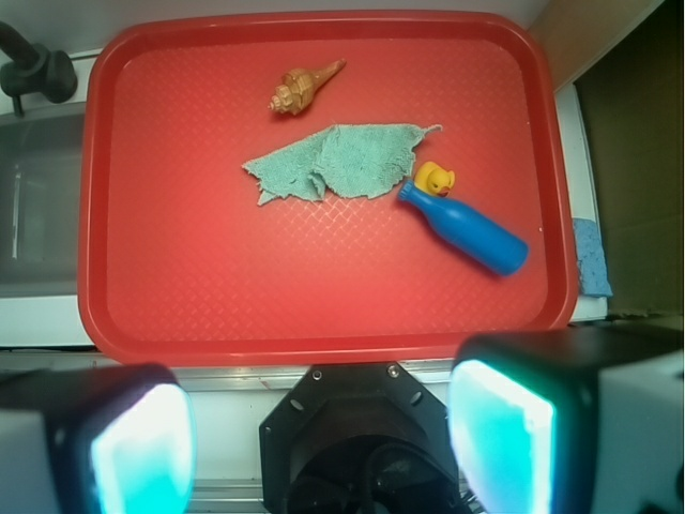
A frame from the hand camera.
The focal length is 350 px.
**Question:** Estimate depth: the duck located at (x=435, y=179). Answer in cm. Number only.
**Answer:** 29.4

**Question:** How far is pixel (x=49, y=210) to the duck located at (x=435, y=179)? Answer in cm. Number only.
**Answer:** 35.7

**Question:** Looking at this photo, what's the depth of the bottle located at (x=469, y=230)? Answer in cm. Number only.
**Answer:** 27.7

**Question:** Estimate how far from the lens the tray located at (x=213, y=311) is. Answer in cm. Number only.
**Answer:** 30.0

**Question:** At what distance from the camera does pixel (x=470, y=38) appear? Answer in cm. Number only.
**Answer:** 31.8

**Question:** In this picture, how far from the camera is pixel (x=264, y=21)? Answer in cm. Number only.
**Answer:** 30.7

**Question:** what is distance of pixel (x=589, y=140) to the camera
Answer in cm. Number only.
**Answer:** 30.8

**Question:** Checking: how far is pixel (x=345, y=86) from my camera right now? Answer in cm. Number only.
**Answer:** 31.6

